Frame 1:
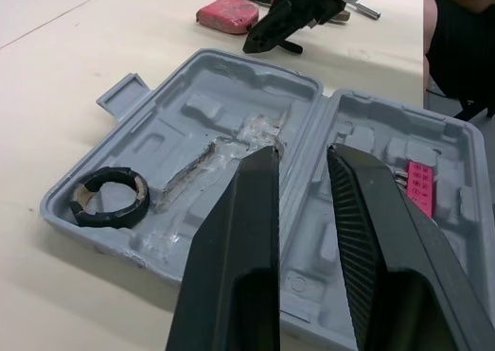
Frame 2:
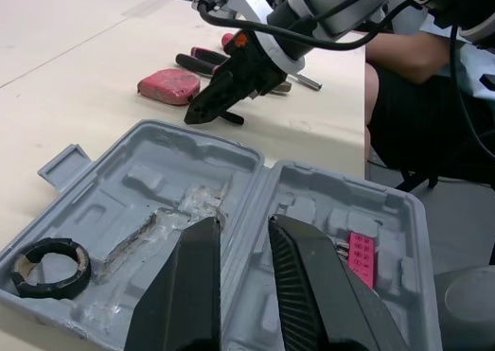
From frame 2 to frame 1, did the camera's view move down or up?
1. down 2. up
1
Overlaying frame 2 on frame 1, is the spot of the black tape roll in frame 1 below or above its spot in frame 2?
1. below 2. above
2
